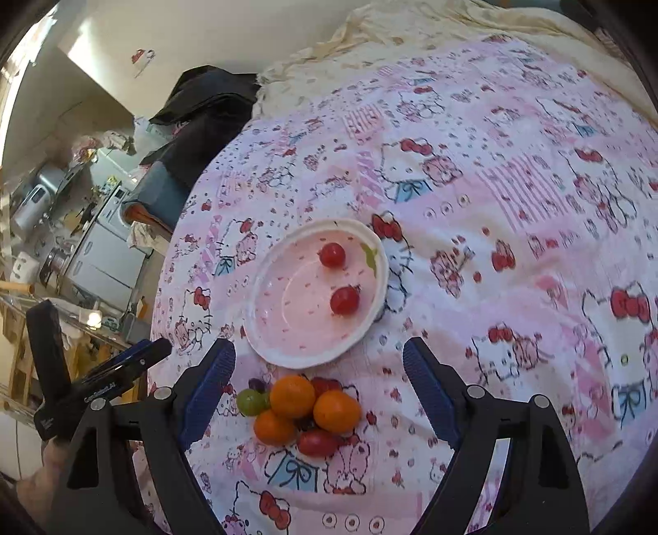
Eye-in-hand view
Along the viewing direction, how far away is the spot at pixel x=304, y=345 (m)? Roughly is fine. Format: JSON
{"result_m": 0.28}
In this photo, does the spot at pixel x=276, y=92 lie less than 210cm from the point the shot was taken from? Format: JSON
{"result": true}
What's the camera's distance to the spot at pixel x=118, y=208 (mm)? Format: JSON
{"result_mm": 2105}
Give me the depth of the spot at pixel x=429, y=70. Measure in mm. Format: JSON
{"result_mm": 436}
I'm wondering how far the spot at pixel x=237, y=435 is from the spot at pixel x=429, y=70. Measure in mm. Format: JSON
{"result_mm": 822}
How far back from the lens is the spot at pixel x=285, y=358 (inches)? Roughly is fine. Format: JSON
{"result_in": 11}
